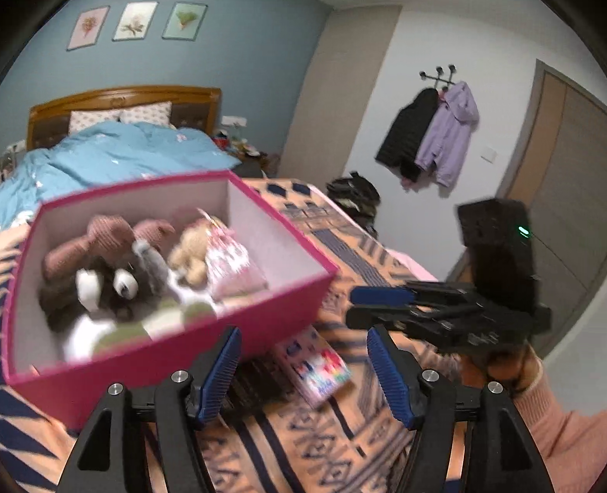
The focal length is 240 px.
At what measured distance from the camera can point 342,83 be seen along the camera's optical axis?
1738mm

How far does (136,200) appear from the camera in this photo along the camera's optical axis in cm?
25.9

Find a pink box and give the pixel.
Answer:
[242, 336]

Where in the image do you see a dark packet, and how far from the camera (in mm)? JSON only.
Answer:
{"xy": [261, 382], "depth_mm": 189}

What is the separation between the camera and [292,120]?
2.299 m

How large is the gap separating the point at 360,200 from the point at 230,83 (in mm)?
1569

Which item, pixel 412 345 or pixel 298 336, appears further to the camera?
pixel 412 345

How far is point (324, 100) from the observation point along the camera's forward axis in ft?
6.318

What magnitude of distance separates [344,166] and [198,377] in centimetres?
201.0

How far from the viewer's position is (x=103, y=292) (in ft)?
0.586

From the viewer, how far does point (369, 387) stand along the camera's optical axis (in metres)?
0.232

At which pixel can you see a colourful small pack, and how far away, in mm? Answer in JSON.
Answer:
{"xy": [315, 367], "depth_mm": 211}

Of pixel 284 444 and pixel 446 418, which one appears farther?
pixel 284 444

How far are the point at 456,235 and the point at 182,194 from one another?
1.503 metres

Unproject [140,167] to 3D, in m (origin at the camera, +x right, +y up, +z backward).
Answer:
(-0.729, 0.375, -0.851)

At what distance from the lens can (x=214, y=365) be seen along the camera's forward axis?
7.7cm

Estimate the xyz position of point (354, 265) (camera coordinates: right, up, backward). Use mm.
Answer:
(94, -34, -430)

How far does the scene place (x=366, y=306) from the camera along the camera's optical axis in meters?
0.159

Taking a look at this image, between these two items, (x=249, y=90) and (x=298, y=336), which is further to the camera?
(x=249, y=90)

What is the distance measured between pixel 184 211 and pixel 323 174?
1905mm

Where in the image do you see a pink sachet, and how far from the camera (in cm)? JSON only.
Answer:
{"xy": [232, 262], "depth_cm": 28.7}

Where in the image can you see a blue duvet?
[110, 157]
